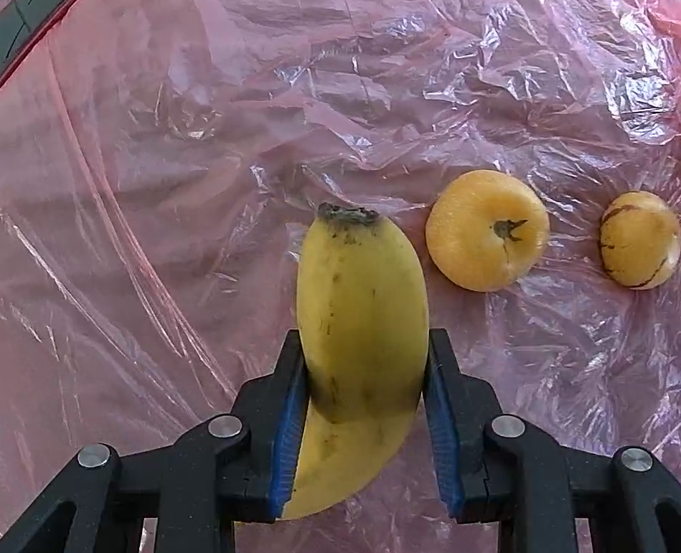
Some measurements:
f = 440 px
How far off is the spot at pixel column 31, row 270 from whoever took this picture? around 163 millimeters
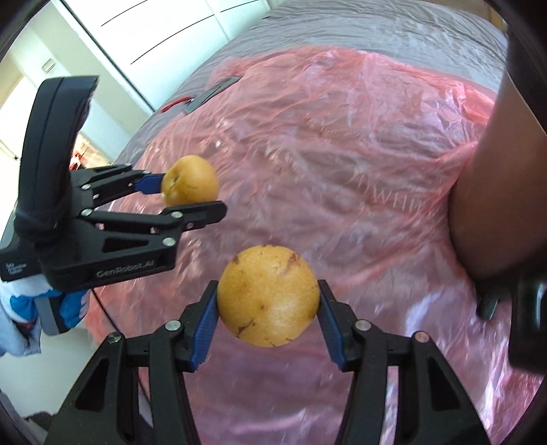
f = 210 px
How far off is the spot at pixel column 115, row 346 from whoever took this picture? around 57 millimeters
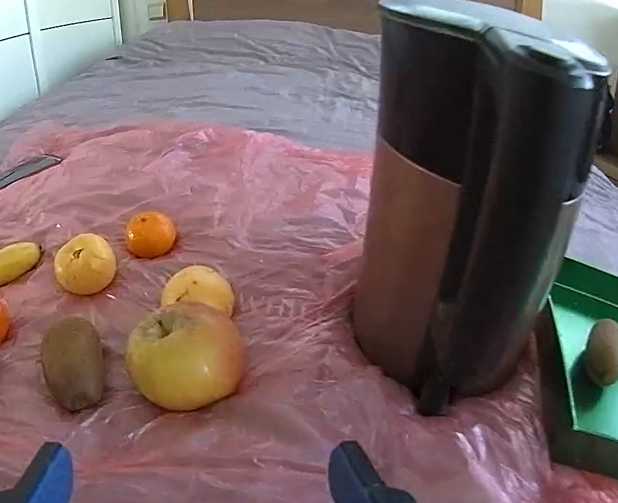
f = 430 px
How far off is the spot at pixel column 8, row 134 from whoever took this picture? around 663 millimeters
